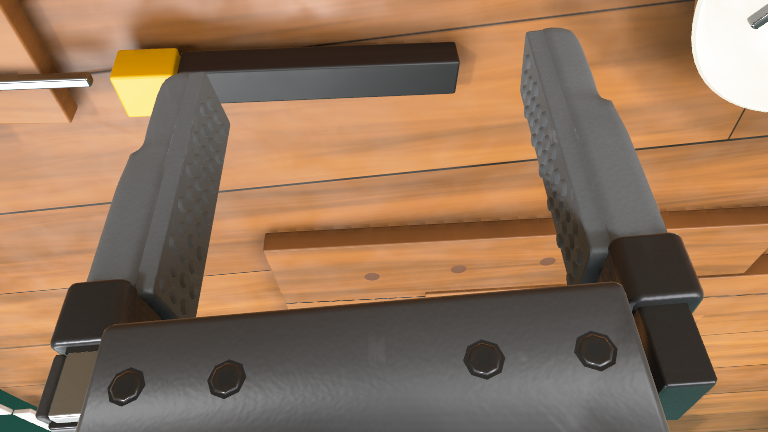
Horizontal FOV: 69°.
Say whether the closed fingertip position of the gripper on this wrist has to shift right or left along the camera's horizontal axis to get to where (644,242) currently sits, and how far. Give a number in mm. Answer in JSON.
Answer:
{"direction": "right", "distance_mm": 42}

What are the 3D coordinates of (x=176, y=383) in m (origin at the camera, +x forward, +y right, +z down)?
(0.069, -0.026, 0.021)

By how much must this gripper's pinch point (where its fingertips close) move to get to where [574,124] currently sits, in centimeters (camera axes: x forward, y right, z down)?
(-2.7, 3.8, 1.5)

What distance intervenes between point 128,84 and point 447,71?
0.20 meters

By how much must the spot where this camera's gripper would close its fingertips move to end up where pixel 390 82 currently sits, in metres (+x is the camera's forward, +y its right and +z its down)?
(0.242, 0.008, -0.057)

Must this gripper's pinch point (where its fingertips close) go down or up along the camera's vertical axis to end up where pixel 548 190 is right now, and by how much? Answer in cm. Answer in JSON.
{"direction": "down", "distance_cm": 2.6}

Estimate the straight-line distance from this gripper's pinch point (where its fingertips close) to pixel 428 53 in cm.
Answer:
25.1

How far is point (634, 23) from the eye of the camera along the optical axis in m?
0.37

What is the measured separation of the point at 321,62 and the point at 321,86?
0.02m

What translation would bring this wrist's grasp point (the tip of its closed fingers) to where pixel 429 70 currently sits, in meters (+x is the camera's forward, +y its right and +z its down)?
(0.237, 0.033, -0.064)

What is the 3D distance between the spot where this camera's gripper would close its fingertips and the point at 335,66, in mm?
240

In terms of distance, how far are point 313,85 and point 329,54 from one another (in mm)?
22

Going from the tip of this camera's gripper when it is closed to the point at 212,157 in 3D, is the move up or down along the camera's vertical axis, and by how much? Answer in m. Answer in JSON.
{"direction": "down", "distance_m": 0.018}

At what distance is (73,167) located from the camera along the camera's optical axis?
464 mm

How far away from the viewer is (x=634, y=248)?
0.08 m

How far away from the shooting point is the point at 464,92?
0.41 metres

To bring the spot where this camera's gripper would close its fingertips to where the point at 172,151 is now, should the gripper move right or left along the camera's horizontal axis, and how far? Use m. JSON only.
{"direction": "left", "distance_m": 0.037}

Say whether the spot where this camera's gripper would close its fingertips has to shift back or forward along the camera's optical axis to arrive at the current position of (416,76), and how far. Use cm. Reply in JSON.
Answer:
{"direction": "forward", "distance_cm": 24.0}

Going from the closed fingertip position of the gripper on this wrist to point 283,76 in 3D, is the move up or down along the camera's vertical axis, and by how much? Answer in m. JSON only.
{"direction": "up", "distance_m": 0.059}

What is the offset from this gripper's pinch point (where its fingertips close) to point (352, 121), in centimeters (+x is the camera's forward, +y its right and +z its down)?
(30.4, -2.0, -4.2)
